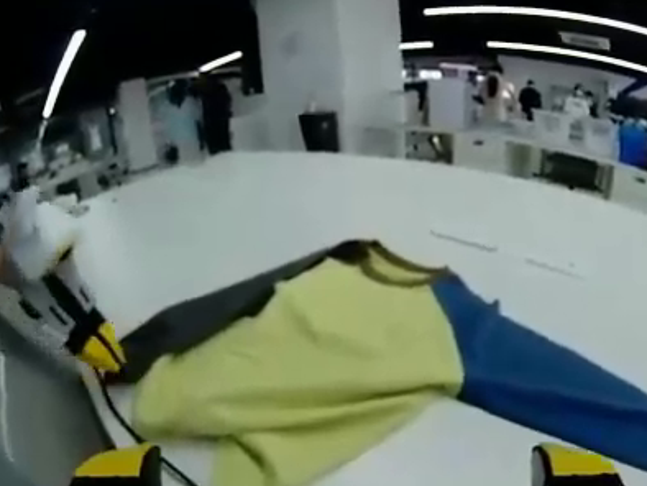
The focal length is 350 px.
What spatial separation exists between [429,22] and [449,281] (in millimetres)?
6490

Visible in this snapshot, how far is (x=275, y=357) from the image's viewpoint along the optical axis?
339 millimetres

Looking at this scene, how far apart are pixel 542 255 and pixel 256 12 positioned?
3.764 meters

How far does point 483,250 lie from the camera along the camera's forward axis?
0.539 m

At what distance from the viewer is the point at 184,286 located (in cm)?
51.6

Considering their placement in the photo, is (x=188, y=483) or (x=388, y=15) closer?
(x=188, y=483)

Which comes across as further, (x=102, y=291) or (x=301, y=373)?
(x=102, y=291)

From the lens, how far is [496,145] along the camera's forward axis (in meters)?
2.168

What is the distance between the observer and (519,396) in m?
0.251

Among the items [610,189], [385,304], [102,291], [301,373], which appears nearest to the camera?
[301,373]

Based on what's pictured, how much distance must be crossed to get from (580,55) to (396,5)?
416.7 cm

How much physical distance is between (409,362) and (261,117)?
142.35 inches

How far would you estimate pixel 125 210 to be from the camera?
1071mm

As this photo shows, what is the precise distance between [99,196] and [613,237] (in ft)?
6.633

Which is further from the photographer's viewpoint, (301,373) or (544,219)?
(544,219)

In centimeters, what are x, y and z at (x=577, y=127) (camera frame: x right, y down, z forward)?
(168.1, -87.4, 182.2)

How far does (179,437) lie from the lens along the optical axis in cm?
25.2

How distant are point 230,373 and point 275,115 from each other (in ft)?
11.281

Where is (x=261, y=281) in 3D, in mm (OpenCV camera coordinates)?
(-81, 50, 453)

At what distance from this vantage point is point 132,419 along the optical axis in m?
0.273

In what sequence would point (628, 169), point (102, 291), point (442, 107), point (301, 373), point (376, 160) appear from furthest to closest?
point (442, 107) → point (628, 169) → point (376, 160) → point (102, 291) → point (301, 373)

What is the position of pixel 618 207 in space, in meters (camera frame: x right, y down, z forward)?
(0.845, -0.146, 0.744)

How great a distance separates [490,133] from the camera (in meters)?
2.208
